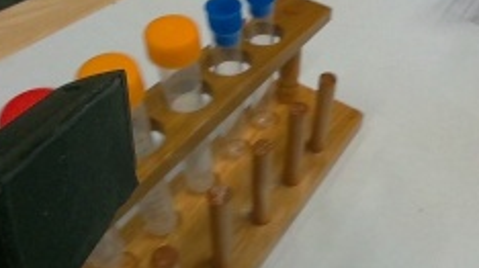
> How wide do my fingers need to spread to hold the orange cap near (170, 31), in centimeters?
~1.9 centimeters
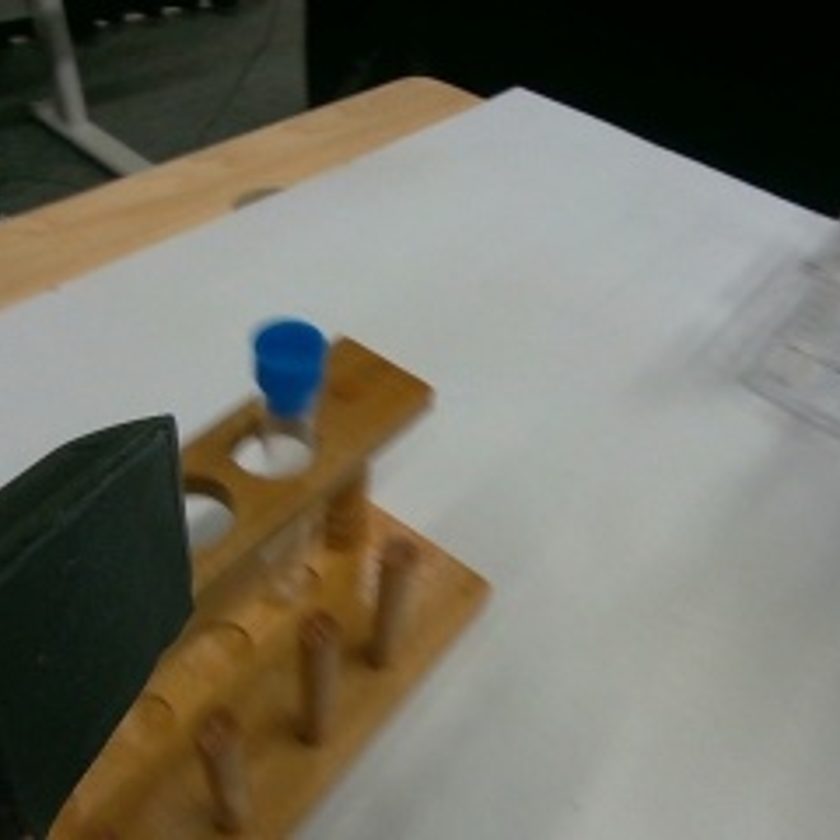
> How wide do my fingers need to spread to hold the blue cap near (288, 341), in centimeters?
~1.4 centimeters
